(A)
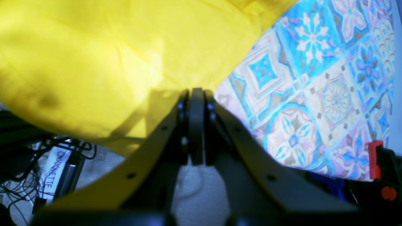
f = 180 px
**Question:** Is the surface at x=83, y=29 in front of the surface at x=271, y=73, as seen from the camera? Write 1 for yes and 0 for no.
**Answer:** 1

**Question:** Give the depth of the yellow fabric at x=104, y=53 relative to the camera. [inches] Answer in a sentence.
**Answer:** The yellow fabric at x=104, y=53 lies at roughly 5.3 in from the camera.

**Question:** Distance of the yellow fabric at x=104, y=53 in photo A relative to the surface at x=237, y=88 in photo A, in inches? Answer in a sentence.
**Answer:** From the surface at x=237, y=88 in photo A to the yellow fabric at x=104, y=53 in photo A it is 4.8 in.

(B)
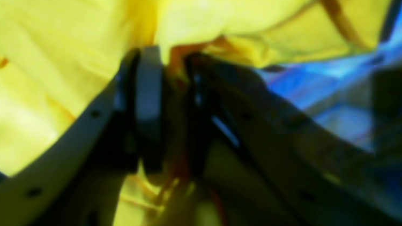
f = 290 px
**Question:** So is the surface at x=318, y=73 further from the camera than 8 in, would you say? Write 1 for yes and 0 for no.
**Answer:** 0

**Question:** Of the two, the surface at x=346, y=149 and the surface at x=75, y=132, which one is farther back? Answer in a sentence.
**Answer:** Of the two, the surface at x=346, y=149 and the surface at x=75, y=132, the farther is the surface at x=346, y=149.

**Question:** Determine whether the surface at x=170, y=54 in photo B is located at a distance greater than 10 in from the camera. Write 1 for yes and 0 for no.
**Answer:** 0

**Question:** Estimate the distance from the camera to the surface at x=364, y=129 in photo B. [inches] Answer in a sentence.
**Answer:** The surface at x=364, y=129 in photo B lies at roughly 4.1 in from the camera.

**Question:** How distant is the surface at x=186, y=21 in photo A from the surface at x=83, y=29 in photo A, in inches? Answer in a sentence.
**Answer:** The distance from the surface at x=83, y=29 in photo A to the surface at x=186, y=21 in photo A is 3.2 in.

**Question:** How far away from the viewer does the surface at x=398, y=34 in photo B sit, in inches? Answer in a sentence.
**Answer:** The surface at x=398, y=34 in photo B appears at a camera distance of 3.7 in.

